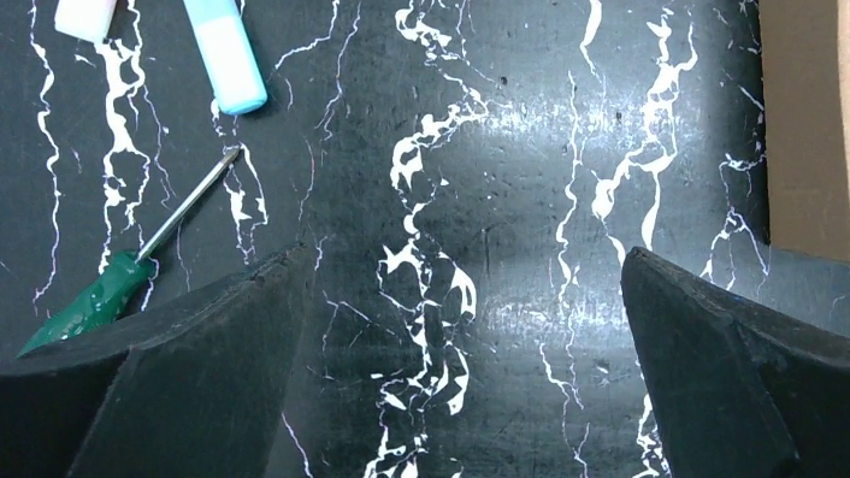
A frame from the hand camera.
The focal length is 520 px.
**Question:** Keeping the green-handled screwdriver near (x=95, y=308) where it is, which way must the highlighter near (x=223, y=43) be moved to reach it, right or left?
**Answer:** Left

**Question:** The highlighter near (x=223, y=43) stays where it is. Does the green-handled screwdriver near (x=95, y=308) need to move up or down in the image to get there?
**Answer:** Up

